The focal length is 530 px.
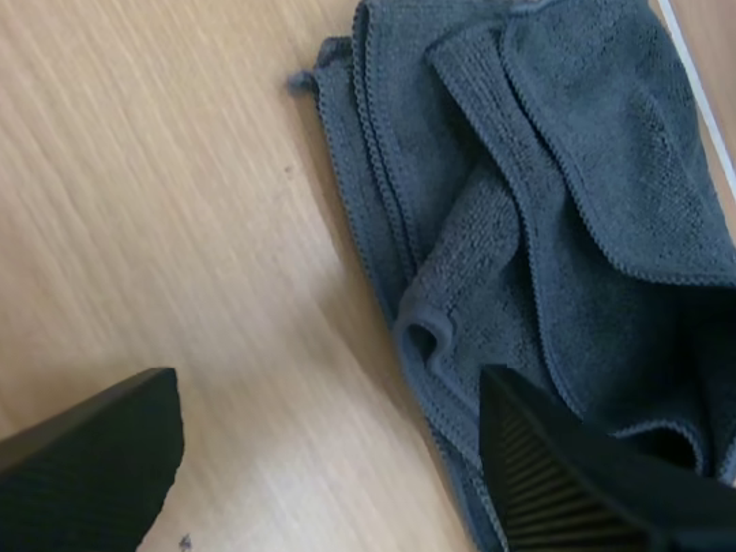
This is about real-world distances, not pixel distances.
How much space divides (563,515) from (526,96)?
0.135 m

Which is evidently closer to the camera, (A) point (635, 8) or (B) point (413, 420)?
(B) point (413, 420)

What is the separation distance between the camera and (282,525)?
0.473 ft

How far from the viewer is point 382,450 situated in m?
0.162

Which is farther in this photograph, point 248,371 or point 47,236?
point 248,371

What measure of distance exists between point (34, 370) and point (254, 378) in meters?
0.051

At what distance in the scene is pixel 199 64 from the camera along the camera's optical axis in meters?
0.147

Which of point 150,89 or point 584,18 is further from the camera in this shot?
point 584,18

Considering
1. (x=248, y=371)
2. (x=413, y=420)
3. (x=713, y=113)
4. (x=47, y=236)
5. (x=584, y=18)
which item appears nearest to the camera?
(x=47, y=236)

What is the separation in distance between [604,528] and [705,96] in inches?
12.76

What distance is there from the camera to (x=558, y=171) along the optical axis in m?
0.171

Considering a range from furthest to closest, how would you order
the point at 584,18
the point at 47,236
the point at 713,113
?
1. the point at 713,113
2. the point at 584,18
3. the point at 47,236

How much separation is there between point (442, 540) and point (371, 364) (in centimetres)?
6.1

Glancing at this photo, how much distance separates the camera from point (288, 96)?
0.525 feet

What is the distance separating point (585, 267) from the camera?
7.30 inches

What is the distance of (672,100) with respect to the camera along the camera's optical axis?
0.221 m

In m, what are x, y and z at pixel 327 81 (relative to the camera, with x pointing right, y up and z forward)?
(-0.012, 0.058, 0.155)

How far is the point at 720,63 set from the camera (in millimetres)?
317

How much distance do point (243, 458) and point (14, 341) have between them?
0.060 m

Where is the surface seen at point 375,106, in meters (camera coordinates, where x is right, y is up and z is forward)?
(0.002, 0.052, 0.161)

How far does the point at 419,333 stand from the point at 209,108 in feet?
0.284

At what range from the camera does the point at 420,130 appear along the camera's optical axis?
168mm

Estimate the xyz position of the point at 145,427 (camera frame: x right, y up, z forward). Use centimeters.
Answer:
(-4.2, -2.9, 10.3)
